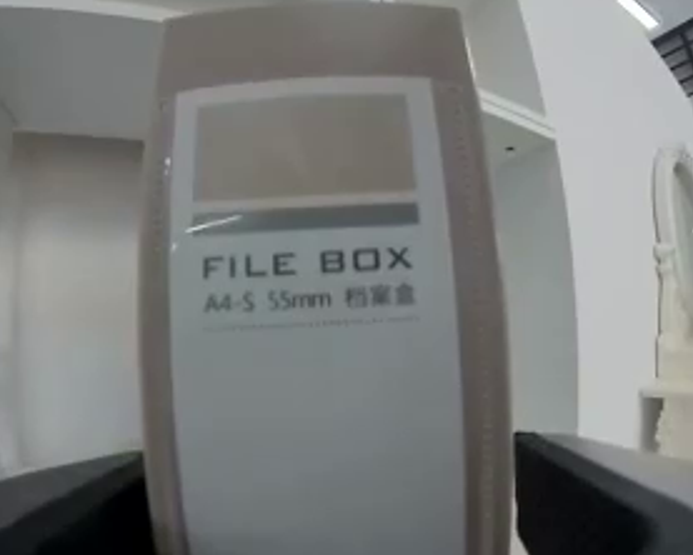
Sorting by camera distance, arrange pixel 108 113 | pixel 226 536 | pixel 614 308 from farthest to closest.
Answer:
pixel 614 308
pixel 108 113
pixel 226 536

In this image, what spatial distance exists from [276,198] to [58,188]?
1.663 feet

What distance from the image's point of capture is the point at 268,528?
0.073 meters

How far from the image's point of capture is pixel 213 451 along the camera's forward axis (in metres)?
0.073

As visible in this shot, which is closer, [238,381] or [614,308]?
[238,381]

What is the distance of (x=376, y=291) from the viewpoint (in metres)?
0.075

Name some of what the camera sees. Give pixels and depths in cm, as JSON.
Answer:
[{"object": "smooth grey slab-shaped file box", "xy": [313, 431], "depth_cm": 7.4}]

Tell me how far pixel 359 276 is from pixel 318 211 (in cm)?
1.6

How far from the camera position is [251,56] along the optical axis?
79 millimetres

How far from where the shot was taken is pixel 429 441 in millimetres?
74

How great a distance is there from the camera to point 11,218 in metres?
0.386

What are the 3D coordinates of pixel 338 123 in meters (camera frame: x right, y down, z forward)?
(-0.002, -0.033, 0.076)

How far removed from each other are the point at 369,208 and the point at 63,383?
0.519m

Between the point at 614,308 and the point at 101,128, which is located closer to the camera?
the point at 101,128

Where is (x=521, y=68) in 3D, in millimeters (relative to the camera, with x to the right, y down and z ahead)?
(267, -311, 492)

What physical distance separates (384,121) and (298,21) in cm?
3.4

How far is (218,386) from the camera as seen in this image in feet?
0.245

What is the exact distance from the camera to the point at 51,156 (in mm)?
411
